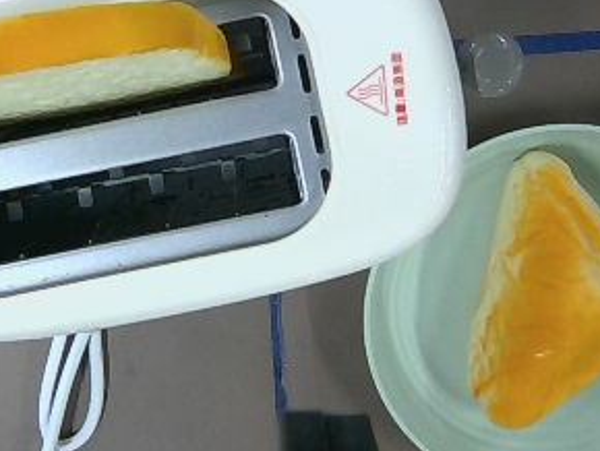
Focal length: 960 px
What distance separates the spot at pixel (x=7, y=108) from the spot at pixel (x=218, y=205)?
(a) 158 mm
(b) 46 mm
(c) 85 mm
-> (c) 85 mm
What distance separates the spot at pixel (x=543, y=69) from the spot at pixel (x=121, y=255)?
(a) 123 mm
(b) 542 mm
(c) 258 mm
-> (c) 258 mm
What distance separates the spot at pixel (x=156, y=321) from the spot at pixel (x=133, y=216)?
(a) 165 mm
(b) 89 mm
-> (a) 165 mm
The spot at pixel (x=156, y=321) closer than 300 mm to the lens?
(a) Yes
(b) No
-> (b) No
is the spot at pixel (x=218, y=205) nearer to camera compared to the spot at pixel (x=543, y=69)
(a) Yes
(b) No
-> (a) Yes
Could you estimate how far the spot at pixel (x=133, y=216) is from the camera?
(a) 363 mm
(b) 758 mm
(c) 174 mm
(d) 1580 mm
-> (a) 363 mm
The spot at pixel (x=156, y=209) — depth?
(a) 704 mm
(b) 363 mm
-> (b) 363 mm
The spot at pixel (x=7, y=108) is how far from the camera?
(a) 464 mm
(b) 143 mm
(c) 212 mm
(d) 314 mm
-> (d) 314 mm
